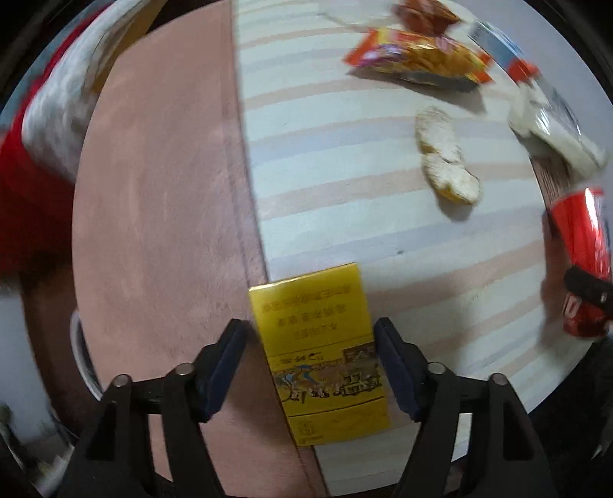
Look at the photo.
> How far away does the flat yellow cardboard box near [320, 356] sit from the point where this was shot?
11.0 cm
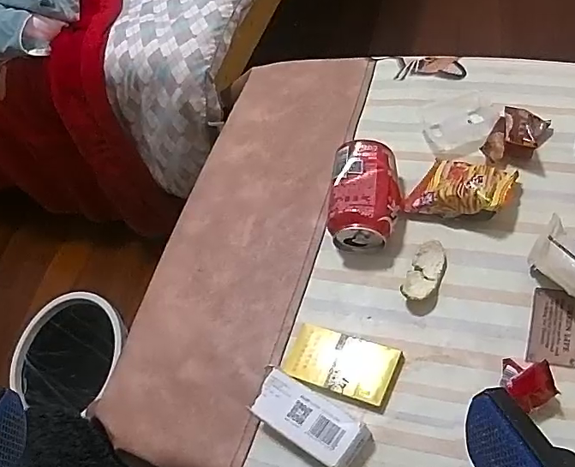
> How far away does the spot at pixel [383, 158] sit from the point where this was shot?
54.2 cm
